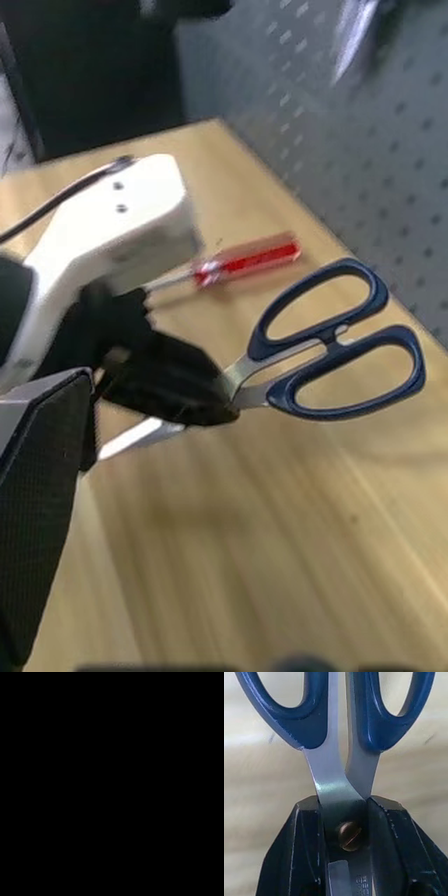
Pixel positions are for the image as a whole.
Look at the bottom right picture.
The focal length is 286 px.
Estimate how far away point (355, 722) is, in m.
0.09
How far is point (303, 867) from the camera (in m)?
0.07
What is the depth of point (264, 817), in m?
0.14
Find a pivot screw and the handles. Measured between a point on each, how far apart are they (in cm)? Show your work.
Pivot screw: at (348, 835), depth ≈ 9.3 cm
Handles: at (306, 730), depth ≈ 8.4 cm
Difference across the image ≈ 3.6 cm
Depth difference = 9.3 − 8.4 = 0.9 cm
Total distance = √(difference across the image² + depth difference²) = √(3.6² + 0.9²) = 3.7 cm
